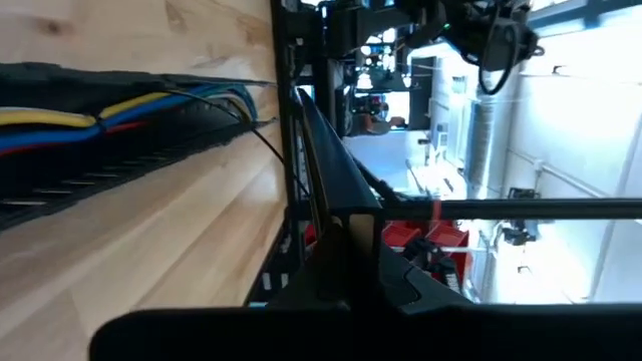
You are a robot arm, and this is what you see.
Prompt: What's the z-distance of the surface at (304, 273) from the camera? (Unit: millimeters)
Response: 70 millimeters

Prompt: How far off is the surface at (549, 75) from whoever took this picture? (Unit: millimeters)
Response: 3426 millimeters

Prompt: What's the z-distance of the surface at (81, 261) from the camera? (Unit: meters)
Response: 0.178 meters

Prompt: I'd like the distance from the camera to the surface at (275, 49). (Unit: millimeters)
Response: 597 millimeters

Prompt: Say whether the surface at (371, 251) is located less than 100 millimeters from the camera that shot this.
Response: Yes

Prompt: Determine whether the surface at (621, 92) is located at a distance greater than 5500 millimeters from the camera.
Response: No

